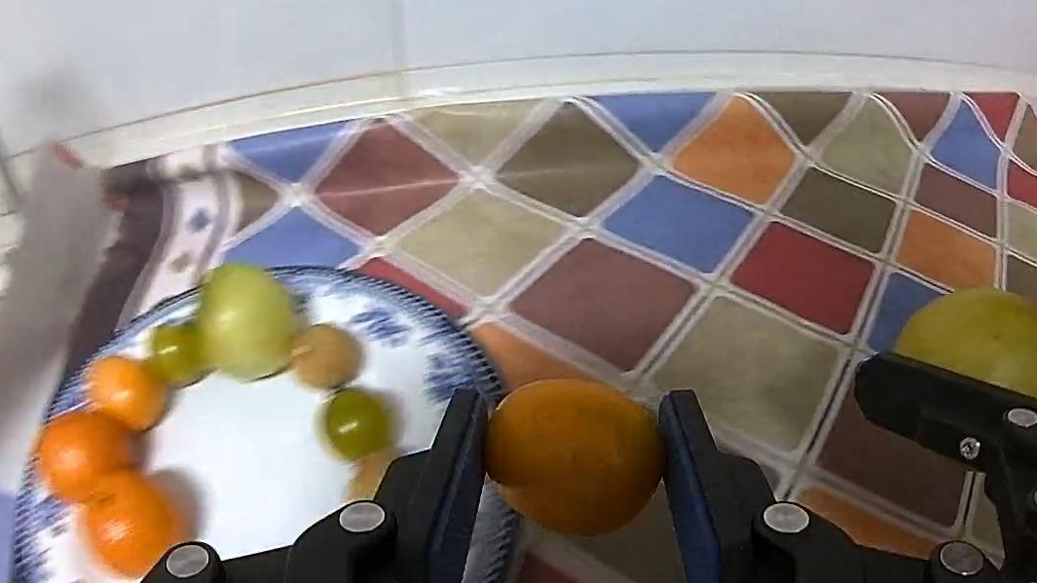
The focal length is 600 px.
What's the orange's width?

The orange is approximately 3.5 cm in width.

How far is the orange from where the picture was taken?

The depth of the orange is 10.3 cm.

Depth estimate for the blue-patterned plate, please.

The depth at the blue-patterned plate is 24.8 cm.

